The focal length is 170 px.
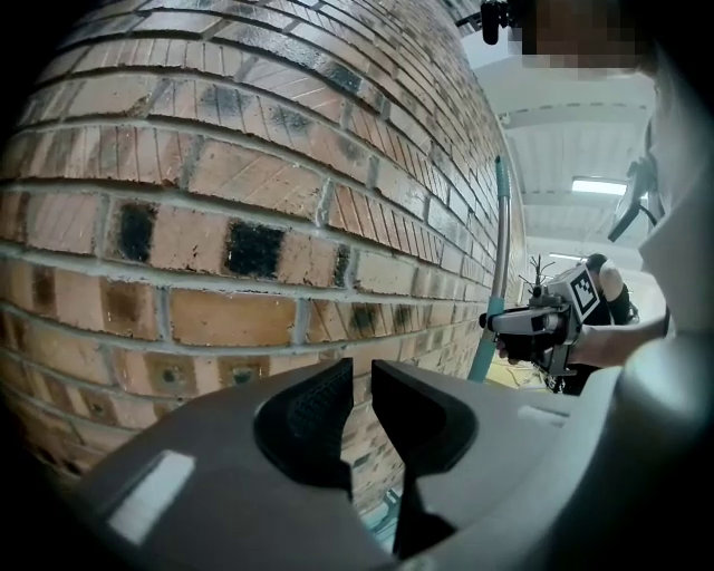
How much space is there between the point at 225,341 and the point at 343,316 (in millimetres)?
122

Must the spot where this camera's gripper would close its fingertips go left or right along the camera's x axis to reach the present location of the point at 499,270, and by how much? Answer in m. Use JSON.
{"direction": "right", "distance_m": 0.203}

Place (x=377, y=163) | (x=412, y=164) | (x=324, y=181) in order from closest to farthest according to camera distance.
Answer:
(x=324, y=181) < (x=377, y=163) < (x=412, y=164)

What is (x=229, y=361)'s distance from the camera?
123 millimetres

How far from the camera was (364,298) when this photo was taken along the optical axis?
20.6 centimetres

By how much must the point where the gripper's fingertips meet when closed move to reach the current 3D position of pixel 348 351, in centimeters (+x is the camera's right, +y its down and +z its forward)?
(-2.2, 3.7, 9.4)

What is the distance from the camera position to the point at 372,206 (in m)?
0.192

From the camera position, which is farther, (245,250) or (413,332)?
(413,332)

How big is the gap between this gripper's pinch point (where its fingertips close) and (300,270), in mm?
100

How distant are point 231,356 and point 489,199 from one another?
80.6 centimetres

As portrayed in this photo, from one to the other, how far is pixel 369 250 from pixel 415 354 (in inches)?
9.13

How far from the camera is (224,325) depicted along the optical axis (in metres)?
0.119

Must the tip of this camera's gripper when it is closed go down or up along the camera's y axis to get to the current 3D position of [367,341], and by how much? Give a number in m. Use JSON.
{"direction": "down", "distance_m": 0.030}

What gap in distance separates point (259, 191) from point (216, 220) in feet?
0.139

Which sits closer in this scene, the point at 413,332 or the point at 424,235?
the point at 424,235

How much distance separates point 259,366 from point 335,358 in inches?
3.47

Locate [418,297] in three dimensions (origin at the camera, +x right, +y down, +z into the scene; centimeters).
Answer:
(10.3, 2.8, 27.9)

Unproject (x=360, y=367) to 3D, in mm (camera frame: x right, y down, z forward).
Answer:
(2, 123, 222)

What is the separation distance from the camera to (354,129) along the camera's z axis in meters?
0.159

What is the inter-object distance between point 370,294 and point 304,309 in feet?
0.285

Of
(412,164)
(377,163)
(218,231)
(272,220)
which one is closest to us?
(218,231)

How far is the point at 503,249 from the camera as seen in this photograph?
21.2cm

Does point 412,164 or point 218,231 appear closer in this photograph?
point 218,231

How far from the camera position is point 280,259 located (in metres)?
0.141

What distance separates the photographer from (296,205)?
0.464 feet

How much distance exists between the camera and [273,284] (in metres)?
0.141

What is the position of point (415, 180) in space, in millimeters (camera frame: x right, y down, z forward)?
(88, -158, 232)
